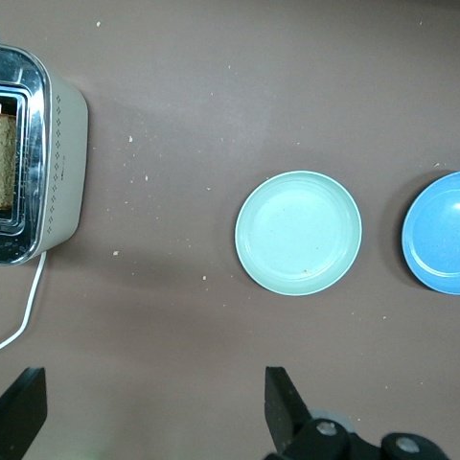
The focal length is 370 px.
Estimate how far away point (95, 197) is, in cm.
59.6
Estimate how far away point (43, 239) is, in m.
0.451
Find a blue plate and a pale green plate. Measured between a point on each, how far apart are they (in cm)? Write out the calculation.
Blue plate: at (449, 233), depth ~ 58.4 cm
Pale green plate: at (297, 232), depth ~ 59.1 cm
Gap in the image plane ~ 24.1 cm
Depth gap = 59.1 - 58.4 = 0.7 cm
Distance = sqrt(gap in the image plane**2 + depth gap**2) = sqrt(24.1**2 + 0.7**2) = 24.1 cm
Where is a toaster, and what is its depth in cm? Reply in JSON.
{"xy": [57, 163], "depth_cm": 45.0}
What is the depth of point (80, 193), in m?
0.570
